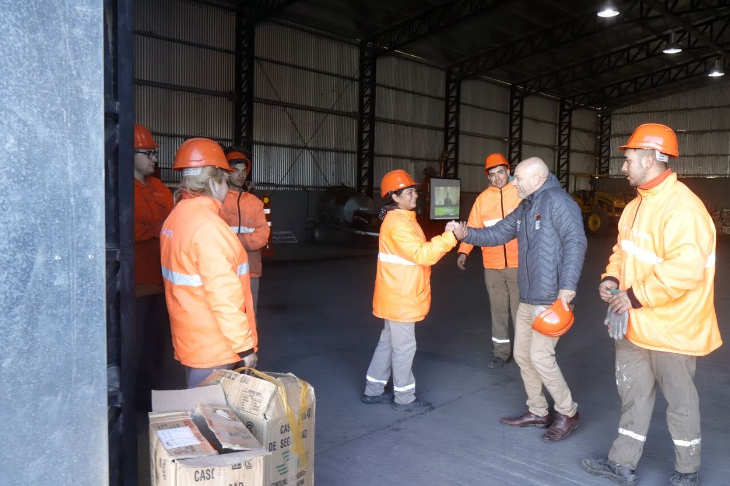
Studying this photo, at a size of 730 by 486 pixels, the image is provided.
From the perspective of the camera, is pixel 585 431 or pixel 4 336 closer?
pixel 4 336

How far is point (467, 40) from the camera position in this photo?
20000mm

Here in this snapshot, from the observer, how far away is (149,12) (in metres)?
13.8

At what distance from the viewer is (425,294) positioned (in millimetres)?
4441

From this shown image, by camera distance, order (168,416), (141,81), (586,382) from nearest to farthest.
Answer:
(168,416), (586,382), (141,81)

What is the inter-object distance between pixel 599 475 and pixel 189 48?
546 inches

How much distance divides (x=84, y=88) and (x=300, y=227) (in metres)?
15.8

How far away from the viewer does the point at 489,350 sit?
645 cm

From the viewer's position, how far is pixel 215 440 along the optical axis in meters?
2.37

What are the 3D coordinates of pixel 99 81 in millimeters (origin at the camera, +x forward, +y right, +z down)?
(1978, -868, -530)

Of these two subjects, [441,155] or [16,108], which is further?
[441,155]

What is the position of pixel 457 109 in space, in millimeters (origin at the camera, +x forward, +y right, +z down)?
(22047, 3380, -4867)

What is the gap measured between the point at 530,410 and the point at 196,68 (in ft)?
42.7

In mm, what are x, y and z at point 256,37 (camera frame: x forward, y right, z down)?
(15914, -2860, -5420)

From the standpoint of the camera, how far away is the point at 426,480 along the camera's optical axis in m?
3.49

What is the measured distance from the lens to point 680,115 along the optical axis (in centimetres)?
2788

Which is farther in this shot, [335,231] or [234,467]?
[335,231]

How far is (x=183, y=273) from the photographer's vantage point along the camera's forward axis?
2943 mm

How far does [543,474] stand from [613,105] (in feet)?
96.5

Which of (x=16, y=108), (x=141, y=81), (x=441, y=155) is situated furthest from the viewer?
(x=441, y=155)

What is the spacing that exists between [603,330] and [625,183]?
24667mm

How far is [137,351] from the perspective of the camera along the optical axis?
4.50m

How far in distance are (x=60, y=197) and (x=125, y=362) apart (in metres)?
0.80
